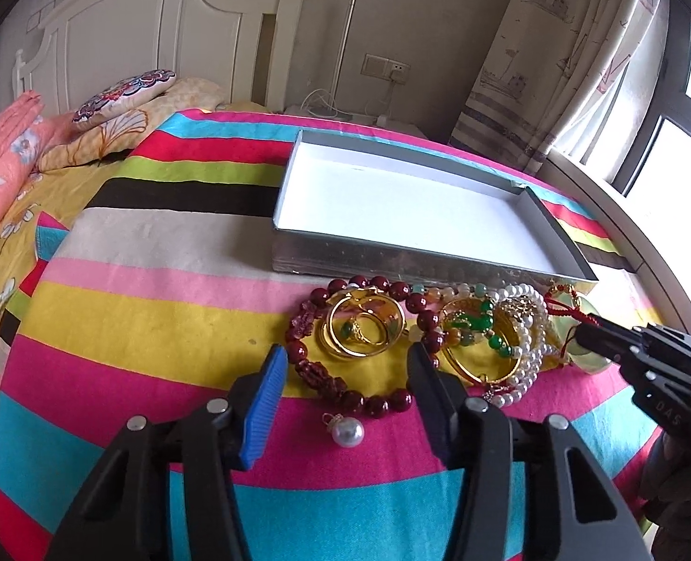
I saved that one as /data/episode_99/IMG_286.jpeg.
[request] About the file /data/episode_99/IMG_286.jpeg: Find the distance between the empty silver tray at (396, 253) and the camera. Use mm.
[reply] Looks like 163 mm.
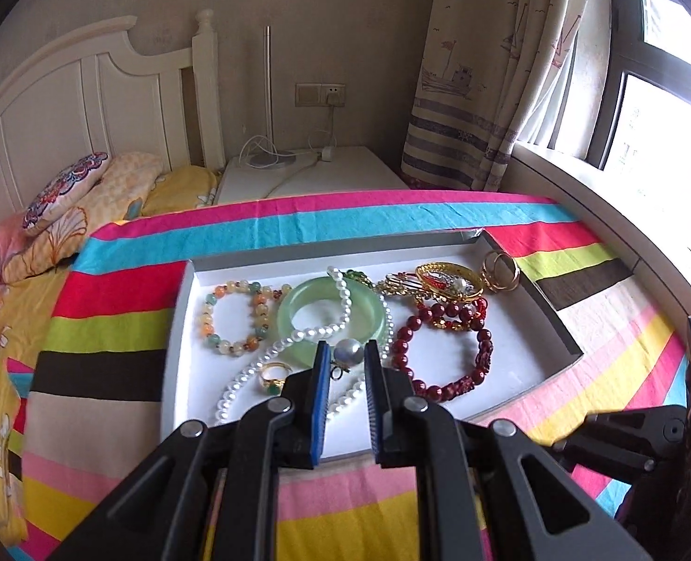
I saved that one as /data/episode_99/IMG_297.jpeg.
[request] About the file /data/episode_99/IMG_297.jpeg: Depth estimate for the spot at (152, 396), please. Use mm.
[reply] 159 mm or so.
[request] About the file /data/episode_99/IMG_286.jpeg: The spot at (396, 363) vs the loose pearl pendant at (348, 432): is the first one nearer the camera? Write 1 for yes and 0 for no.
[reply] 0
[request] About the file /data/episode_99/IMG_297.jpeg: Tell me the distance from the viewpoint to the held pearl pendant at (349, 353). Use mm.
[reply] I'd say 124 mm.
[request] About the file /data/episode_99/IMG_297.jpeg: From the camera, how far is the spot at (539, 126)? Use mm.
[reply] Roughly 541 mm from the viewpoint.
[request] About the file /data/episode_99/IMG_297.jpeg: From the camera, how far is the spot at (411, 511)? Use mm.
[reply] The spot at (411, 511) sits about 121 mm away.
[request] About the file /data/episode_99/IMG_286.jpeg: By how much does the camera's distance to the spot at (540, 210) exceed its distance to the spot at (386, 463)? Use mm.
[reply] The spot at (540, 210) is farther by 176 mm.
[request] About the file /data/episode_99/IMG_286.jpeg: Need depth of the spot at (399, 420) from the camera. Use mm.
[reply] Looks like 125 mm.
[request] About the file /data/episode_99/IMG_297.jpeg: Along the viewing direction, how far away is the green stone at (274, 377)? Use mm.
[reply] Maybe 180 mm.
